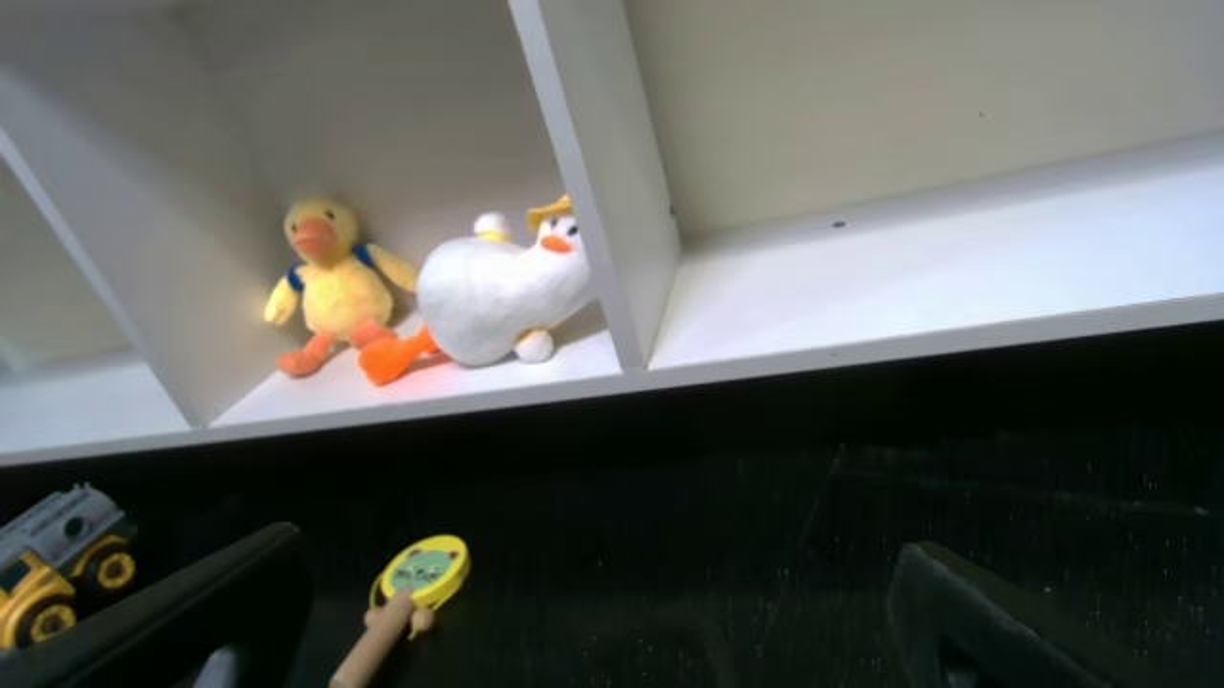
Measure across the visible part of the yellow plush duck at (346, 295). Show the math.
Actual size: about 8.4 cm
Edge pixels: (279, 281), (391, 305)
Size in the image = sqrt((391 - 279)^2 + (305 - 281)^2) = 115 px
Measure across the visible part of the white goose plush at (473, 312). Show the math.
Actual size: about 7.6 cm
Edge pixels: (457, 239), (485, 364)
Size in the image = sqrt((485 - 457)^2 + (364 - 239)^2) = 128 px
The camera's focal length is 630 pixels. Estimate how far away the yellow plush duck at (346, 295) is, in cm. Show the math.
Distance from the camera = focal length * actual size / size in the image = 630 * 8.4 / 115 = 46.0 cm
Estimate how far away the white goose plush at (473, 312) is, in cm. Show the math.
Distance from the camera = focal length * actual size / size in the image = 630 * 7.6 / 128 = 37.4 cm
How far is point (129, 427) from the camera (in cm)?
45.3
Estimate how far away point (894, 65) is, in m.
0.404
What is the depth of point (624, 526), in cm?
35.6
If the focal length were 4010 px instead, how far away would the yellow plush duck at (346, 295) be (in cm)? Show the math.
Distance from the camera = focal length * actual size / size in the image = 4010 * 8.4 / 115 = 292.9 cm
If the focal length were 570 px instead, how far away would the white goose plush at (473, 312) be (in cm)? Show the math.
Distance from the camera = focal length * actual size / size in the image = 570 * 7.6 / 128 = 33.8 cm
